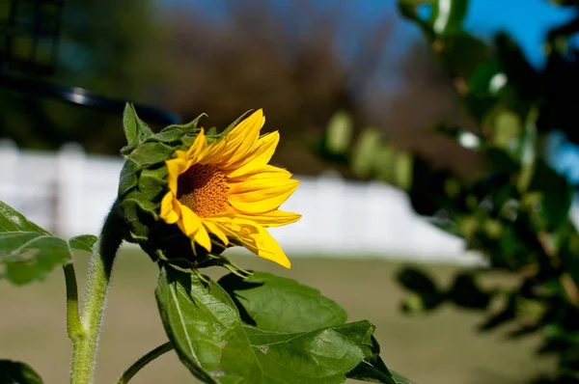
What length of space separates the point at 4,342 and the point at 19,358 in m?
0.67

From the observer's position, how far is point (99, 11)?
2233cm

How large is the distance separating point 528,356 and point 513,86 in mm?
3831

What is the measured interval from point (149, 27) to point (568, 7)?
22393 mm

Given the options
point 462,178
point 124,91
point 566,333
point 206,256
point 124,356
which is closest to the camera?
point 206,256

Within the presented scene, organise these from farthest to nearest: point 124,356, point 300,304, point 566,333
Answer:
point 124,356 → point 566,333 → point 300,304

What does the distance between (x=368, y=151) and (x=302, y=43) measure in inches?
947

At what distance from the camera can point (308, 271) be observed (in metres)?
9.16

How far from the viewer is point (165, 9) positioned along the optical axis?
24984 millimetres

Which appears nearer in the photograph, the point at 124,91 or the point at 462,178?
the point at 462,178

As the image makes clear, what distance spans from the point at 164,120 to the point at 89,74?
2144 centimetres

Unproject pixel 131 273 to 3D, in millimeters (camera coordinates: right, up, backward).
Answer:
(-1689, -873, -8359)

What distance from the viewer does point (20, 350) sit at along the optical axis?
4.46 meters

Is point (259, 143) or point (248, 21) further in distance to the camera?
point (248, 21)

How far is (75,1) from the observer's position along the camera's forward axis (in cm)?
2177

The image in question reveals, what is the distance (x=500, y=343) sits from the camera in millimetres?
5520

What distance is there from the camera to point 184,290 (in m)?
0.60

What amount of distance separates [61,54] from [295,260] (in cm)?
1276

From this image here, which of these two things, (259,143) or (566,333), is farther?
(566,333)

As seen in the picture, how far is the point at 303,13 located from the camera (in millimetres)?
25375

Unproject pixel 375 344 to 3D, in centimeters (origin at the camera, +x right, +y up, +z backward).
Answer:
(7, -12, -63)

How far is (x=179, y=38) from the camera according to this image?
25.8 m

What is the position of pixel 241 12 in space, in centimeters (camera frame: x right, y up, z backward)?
(-154, 580, -2517)
